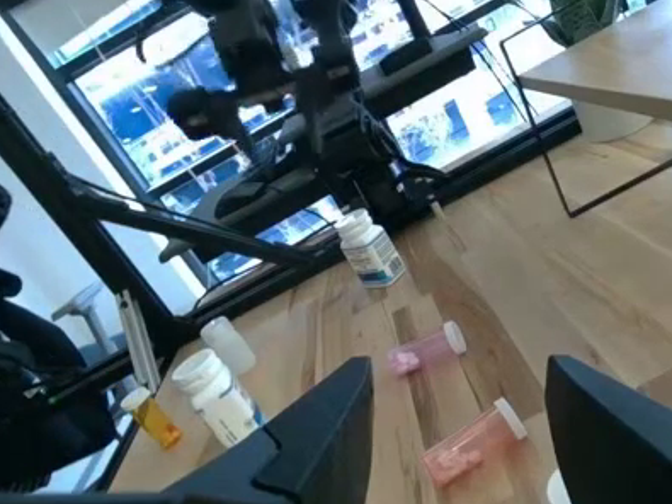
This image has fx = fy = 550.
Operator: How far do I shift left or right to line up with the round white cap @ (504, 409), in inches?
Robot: right: 1.7 inches
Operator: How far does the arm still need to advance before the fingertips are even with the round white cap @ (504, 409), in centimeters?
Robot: 19.3 centimeters
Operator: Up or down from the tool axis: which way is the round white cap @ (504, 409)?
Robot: down
